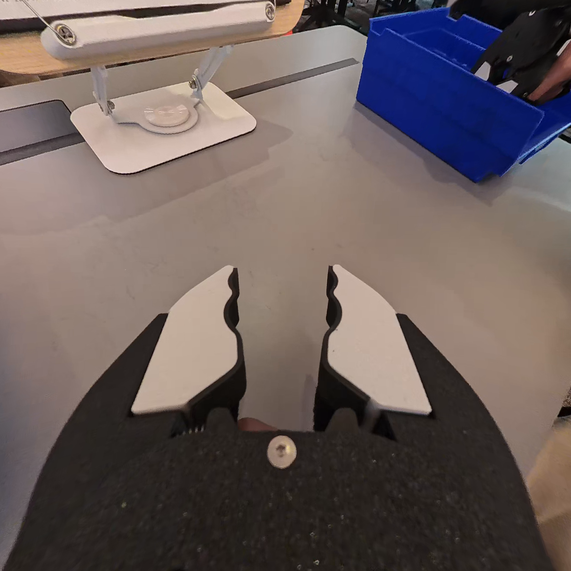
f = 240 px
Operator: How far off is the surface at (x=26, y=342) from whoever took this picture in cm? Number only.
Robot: 19.9
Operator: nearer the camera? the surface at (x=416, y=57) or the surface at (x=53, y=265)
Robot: surface at (x=53, y=265)
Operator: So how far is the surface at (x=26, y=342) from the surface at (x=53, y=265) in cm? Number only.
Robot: 7.6
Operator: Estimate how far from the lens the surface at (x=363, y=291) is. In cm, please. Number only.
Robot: 10.4
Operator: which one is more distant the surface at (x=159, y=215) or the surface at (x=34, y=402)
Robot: surface at (x=159, y=215)
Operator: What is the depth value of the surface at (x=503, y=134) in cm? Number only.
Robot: 30.4
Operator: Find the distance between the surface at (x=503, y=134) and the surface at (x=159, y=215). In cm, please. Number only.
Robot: 43.6
